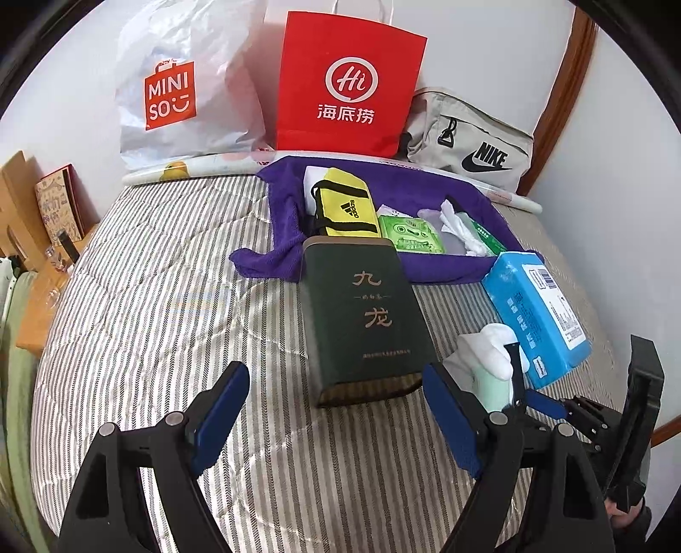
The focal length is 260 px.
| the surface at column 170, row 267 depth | 9.4 inches. |
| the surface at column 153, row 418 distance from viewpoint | 5.9 inches. |
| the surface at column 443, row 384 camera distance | 3.7 inches. |
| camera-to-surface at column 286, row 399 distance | 7.3 inches. |
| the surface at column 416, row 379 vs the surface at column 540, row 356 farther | The surface at column 540, row 356. |
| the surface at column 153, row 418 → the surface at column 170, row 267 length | 6.2 inches. |
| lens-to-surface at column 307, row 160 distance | 13.5 inches. |
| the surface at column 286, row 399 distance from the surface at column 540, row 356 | 10.0 inches. |
